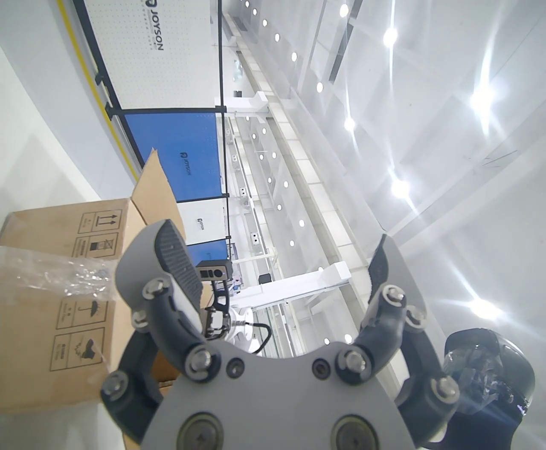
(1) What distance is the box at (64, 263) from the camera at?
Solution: 0.20 m
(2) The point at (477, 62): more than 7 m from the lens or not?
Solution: no
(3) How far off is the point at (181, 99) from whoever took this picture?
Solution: 2.04 m
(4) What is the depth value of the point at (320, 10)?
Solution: 5.14 m
